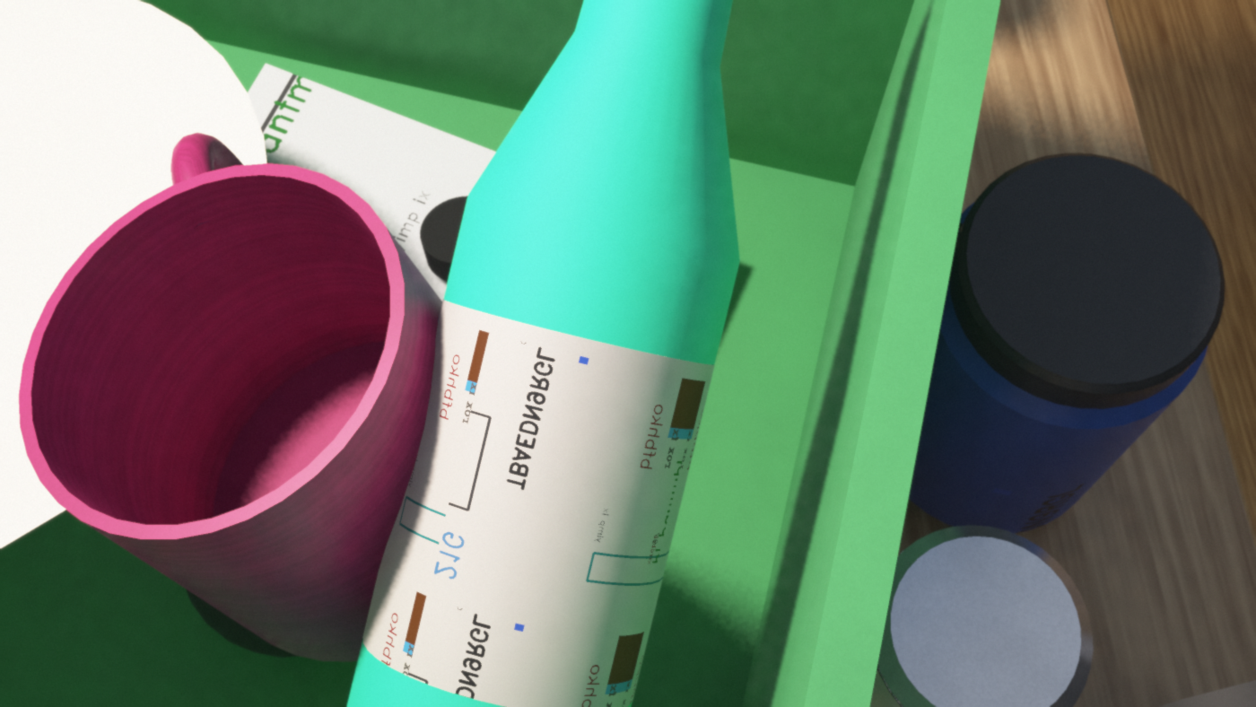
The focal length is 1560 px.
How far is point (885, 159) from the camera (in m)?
0.414
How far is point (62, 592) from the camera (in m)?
0.499
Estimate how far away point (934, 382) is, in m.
0.445
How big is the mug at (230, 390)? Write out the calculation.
True span ~ 9.1 cm
Opposite edges: (167, 576), (306, 169)
Span in pixels = sqrt((306 - 167)**2 + (576 - 169)**2) = 430 px
